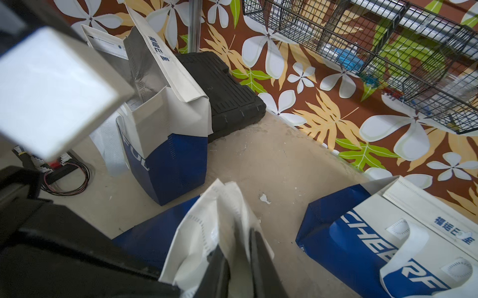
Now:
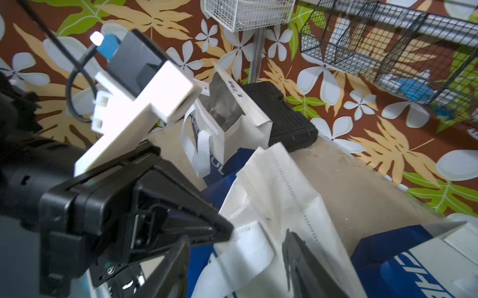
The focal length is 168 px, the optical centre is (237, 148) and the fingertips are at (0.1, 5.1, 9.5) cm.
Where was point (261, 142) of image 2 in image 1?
[199, 126]
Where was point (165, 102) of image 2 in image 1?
out of view
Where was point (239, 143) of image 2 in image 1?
[168, 127]
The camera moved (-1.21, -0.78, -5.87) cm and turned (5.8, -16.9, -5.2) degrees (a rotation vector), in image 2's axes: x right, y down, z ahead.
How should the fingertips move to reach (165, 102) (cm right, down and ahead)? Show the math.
Same point in image 1: out of view, so can't triangulate
Depth ≈ 10.2 cm
Right of the camera ≈ -4.4 cm
Down from the camera ≈ -2.6 cm
From the fingertips = (right, down, depth) − fingertips = (-4.4, -2.6, 10.2) − (0.1, 5.1, 9.5) = (-4.5, -7.7, 0.7) cm
Is that point where the fingertips would close? no
